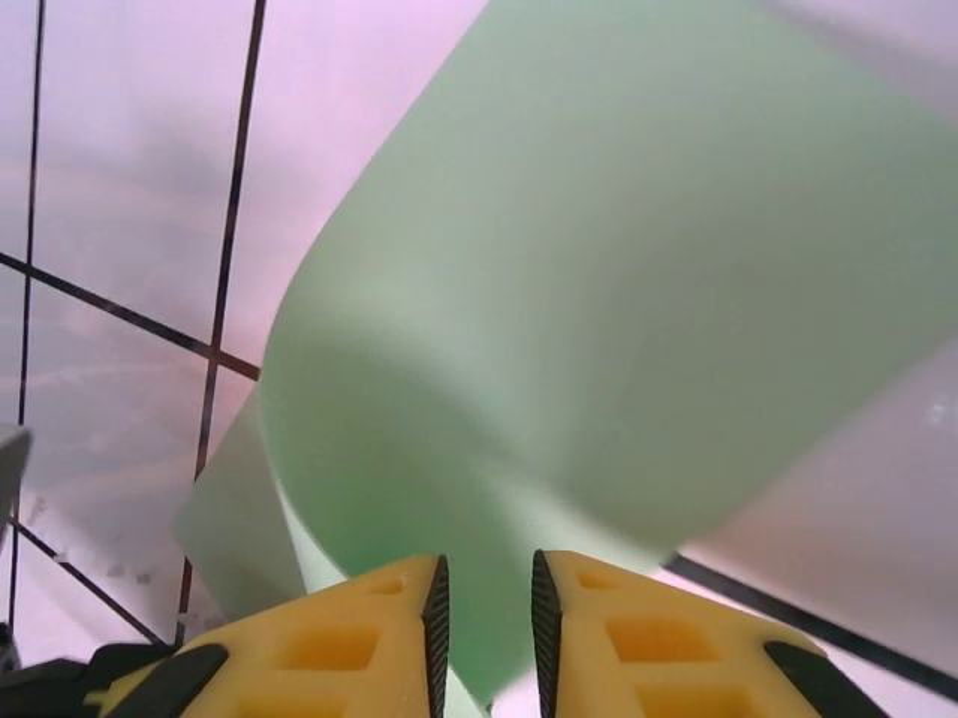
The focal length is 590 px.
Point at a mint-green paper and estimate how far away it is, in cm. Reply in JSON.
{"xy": [650, 240], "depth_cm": 10.3}
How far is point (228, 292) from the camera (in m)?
0.157
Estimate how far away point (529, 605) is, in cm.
12.2
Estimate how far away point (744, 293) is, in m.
0.097
